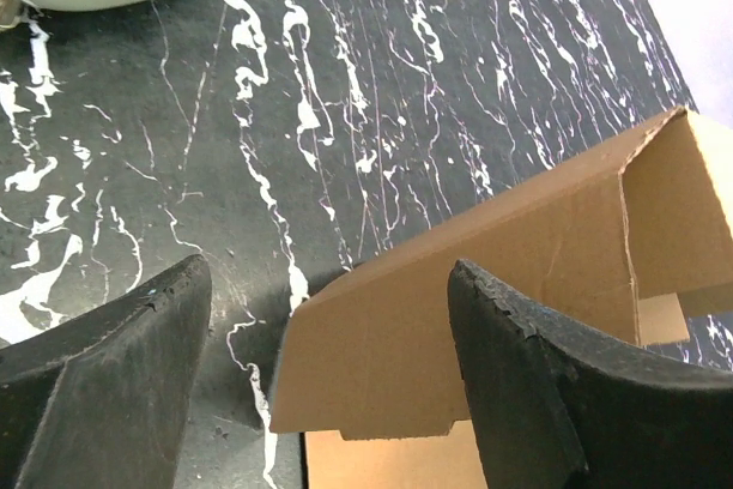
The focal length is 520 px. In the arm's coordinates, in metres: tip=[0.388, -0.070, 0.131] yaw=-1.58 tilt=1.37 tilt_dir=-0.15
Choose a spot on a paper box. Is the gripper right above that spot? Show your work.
Paper box: pixel (678, 224)
Going straight down, the gripper lands at: (191, 336)
Gap right in the image: about 0.102 m
Gap up in the image: about 0.019 m
Image right, in the arm's axes = (cos(yaw), sin(yaw)) = (cos(-1.58), sin(-1.58)) = (-0.009, -1.000)
Image up, in the arm's axes = (-sin(yaw), cos(yaw)) = (1.000, -0.009)
Move = gap right * image right + gap up * image up = 0.102 * (-0.009, -1.000) + 0.019 * (1.000, -0.009) = (0.018, -0.102) m
Target = tip + move = (0.388, -0.070) + (0.018, -0.102) = (0.406, -0.172) m
Length of the move = sqrt(0.018^2 + (-0.102)^2) = 0.104 m
Lined up (within 0.02 m)? 0.104 >= 0.02, so no
